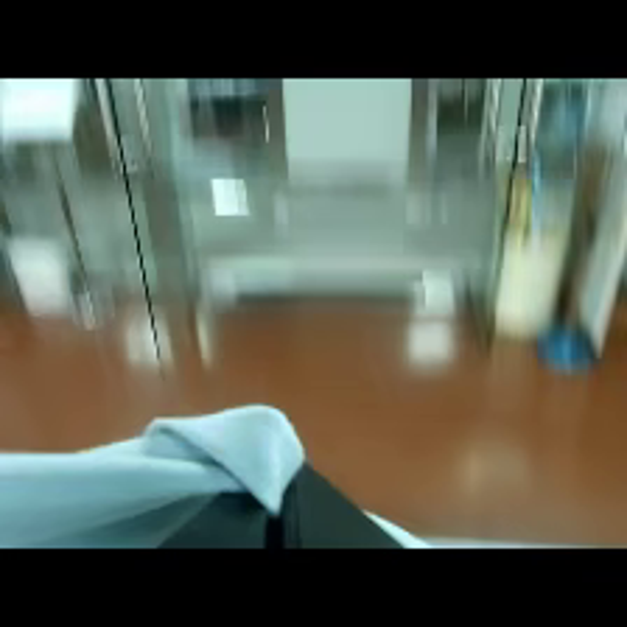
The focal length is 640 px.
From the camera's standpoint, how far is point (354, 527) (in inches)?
5.54
